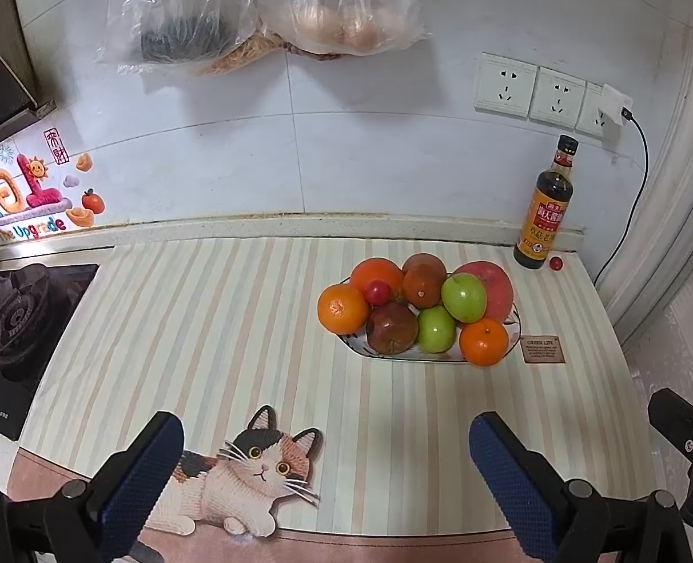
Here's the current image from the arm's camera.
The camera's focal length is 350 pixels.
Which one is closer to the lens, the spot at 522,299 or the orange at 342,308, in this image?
The orange at 342,308 is the nearer one.
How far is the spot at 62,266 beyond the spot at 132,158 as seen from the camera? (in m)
Around 0.093 metres, I think.
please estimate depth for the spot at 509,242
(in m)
Somewhere near 0.613 metres.
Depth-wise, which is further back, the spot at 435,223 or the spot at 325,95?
The spot at 435,223 is the farther one.
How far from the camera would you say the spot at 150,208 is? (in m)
It's 0.601 metres away.
